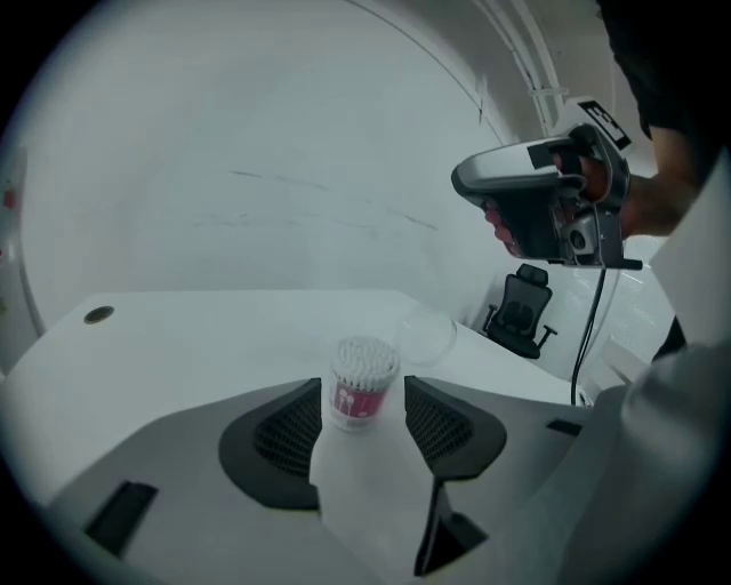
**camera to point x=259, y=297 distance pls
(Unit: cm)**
35.3

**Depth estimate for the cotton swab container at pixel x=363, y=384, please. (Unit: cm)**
10.7

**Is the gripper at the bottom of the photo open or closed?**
It's open

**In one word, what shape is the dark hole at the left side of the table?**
Round

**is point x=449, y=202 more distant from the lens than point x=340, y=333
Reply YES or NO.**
YES

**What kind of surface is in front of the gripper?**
It is a plain white tabletop.

